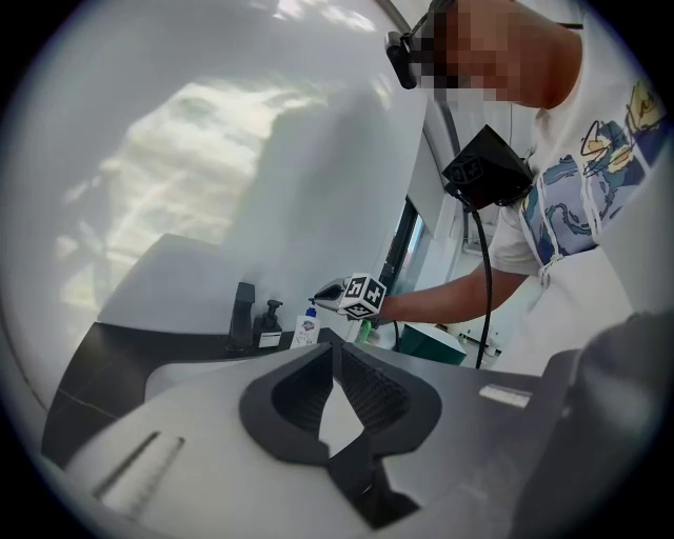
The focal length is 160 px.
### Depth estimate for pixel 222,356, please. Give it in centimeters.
About 31.9cm.

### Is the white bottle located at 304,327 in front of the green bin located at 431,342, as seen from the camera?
Yes.

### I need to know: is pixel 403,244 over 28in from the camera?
Yes.

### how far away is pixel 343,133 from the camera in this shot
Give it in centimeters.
About 46.6cm.

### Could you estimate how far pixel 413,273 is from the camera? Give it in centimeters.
About 215.2cm.

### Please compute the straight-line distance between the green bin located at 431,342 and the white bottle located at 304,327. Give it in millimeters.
About 1436mm.

